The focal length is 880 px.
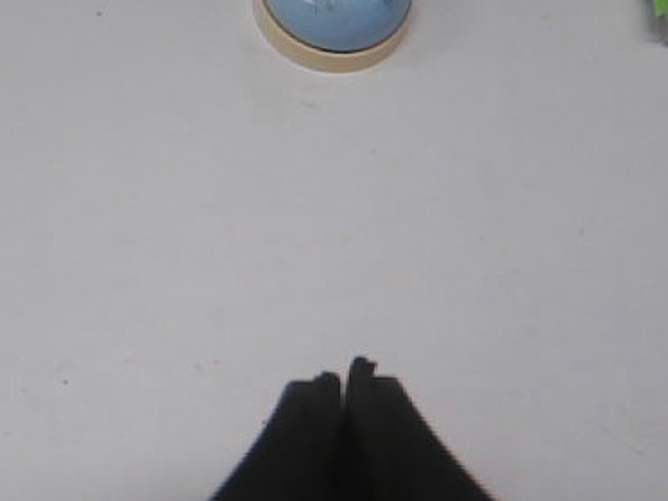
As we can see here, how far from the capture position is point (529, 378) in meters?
0.322

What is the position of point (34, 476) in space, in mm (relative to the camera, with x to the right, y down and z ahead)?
(-96, 73, 287)

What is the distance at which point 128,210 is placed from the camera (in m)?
0.319

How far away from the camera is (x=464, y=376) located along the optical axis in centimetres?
31.9

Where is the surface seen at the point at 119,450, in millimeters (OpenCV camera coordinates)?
(-71, 66, 293)

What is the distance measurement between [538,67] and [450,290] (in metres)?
0.107

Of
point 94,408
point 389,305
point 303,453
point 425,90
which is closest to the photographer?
point 303,453

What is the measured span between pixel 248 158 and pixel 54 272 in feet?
0.268

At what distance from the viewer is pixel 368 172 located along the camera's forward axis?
0.339 m

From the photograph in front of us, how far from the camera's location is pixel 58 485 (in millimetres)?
287

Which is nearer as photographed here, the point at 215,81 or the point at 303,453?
the point at 303,453

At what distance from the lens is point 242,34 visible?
35.0 cm

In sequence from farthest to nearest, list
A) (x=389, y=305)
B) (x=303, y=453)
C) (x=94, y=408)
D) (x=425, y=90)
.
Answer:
(x=425, y=90) → (x=389, y=305) → (x=94, y=408) → (x=303, y=453)

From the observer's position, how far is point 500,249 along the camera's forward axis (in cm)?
33.7

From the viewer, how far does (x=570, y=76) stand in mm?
366

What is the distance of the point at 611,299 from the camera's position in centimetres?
33.7

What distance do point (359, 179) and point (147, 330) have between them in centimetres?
9.8

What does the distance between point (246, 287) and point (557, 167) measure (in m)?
0.135

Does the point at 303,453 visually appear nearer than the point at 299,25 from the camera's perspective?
Yes

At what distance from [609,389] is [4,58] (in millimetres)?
256

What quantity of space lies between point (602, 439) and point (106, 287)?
18.6 cm

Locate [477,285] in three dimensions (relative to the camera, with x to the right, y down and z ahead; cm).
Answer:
(5.4, 1.3, 33.1)

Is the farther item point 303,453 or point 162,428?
point 162,428
